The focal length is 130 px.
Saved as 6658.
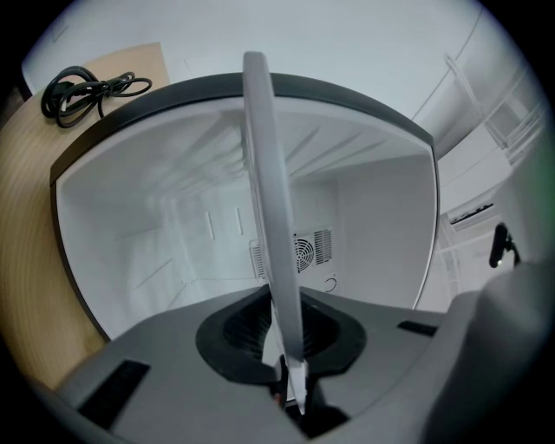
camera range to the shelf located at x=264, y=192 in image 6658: 60 mm.
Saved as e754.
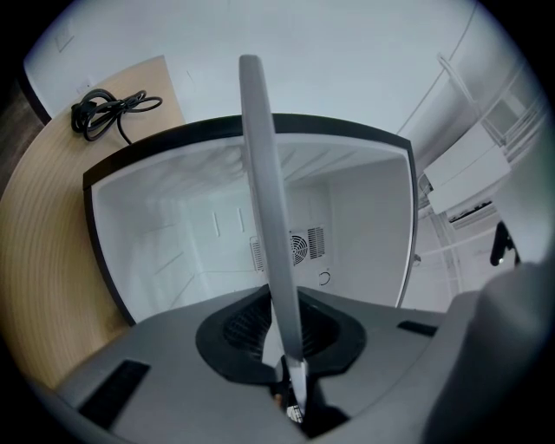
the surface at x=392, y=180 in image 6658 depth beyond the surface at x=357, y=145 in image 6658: 42 mm.
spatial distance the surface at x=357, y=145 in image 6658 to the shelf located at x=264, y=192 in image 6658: 125 mm.
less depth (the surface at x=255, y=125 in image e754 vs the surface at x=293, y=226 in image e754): The surface at x=255, y=125 in image e754.
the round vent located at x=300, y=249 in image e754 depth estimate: 324 mm.
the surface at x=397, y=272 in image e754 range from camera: 172 mm.
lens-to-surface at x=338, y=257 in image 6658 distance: 261 mm.
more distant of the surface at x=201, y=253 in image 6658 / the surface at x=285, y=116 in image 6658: The surface at x=201, y=253 in image 6658.
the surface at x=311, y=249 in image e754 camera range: 330 mm.
